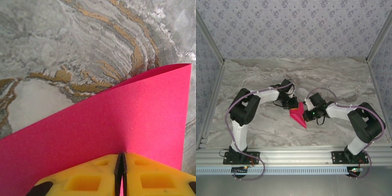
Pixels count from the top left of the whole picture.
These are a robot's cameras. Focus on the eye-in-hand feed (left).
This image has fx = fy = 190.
est. distance the surface at <122, 150> to the sheet at pixel <106, 130> (millimetres): 17
the surface at <155, 169> depth value (millimetres): 70
the surface at <47, 166> observed depth (millimetres): 73
depth of the sheet at pixel <106, 130> (millimetres): 80
viewer distance to the surface at <167, 173> (millimetres): 67
